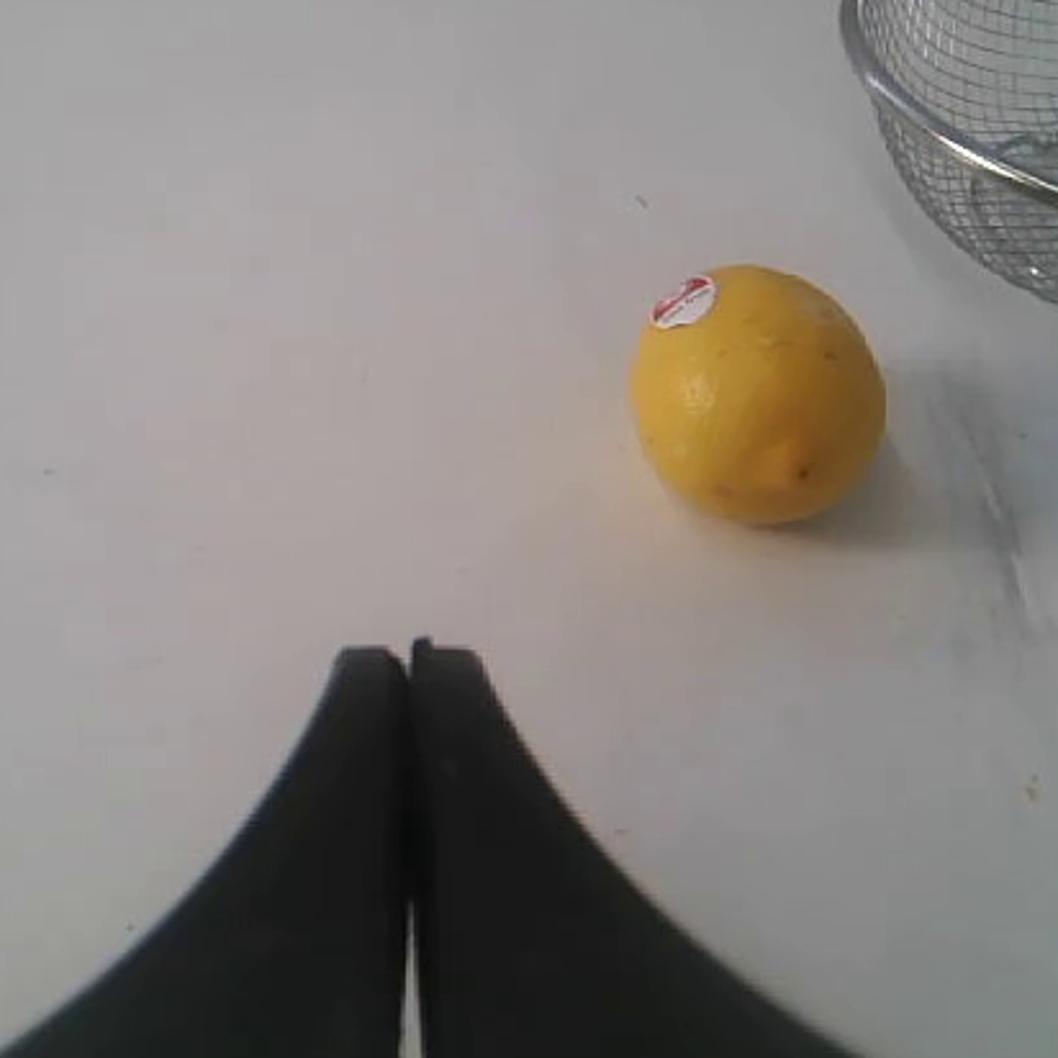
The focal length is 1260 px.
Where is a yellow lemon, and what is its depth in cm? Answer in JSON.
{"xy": [758, 391], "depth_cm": 26.6}
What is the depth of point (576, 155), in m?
0.425
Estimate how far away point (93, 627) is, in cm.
27.9
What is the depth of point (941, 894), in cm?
23.1
